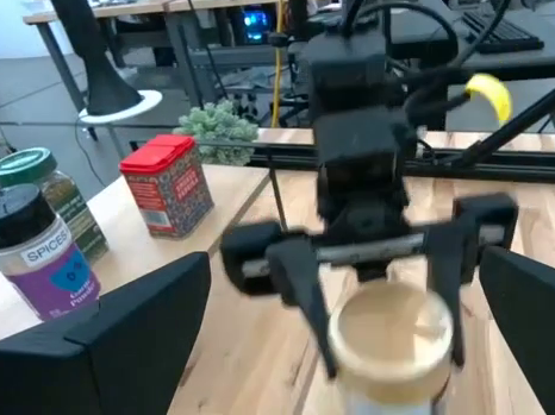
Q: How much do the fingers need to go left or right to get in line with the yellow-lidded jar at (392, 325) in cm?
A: Right: 2.8 cm
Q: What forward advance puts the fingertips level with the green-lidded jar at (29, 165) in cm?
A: 19.3 cm
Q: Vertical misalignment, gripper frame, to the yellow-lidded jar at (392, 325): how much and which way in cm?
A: Down: 6.0 cm
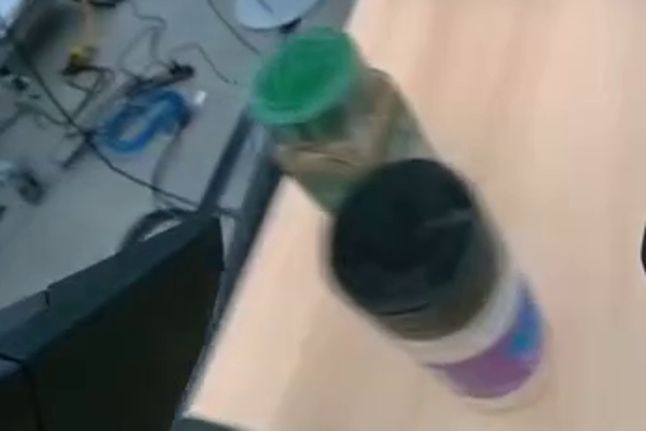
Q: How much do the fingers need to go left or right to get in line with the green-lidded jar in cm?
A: Left: 2.9 cm
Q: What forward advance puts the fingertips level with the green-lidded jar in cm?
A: 9.3 cm
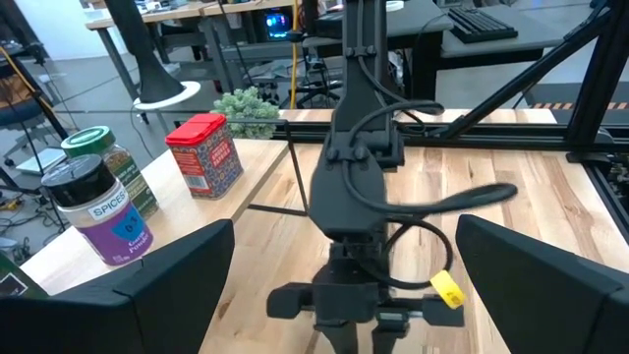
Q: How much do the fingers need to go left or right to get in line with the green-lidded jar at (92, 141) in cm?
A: Left: 22.7 cm
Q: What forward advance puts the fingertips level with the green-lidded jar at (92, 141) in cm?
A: 20.0 cm
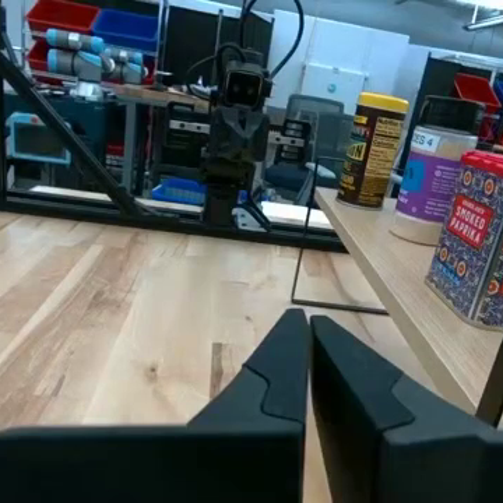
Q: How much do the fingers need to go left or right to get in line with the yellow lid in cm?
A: Right: 9.0 cm
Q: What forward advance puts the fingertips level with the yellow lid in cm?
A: 35.1 cm
